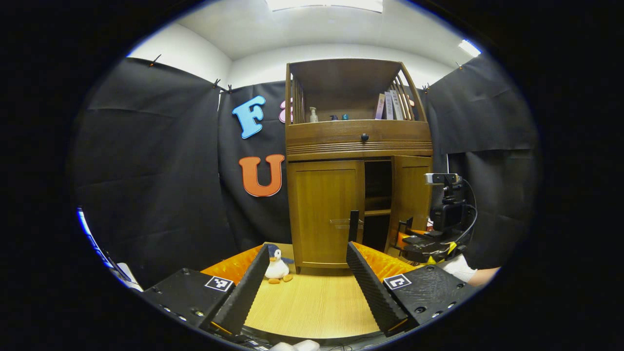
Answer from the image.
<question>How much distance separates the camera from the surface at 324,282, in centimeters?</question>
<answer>That's 53.3 centimeters.</answer>
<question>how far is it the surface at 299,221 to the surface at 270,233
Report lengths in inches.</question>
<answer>Just about 21.0 inches.</answer>
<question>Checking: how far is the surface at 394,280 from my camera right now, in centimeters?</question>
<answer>Somewhere near 6.5 centimeters.</answer>
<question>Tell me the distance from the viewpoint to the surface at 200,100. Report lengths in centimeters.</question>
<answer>I'd estimate 70.9 centimeters.</answer>
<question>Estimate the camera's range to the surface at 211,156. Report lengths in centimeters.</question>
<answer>The depth is 83.3 centimeters.</answer>
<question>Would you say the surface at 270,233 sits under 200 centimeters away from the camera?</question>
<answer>yep</answer>
